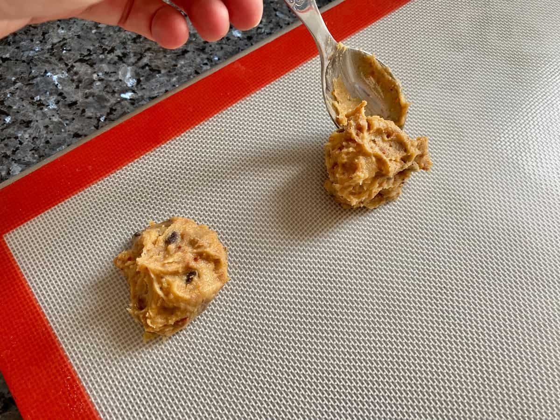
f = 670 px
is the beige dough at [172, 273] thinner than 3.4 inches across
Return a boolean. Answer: True
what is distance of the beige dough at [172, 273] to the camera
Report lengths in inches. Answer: 10.1 inches
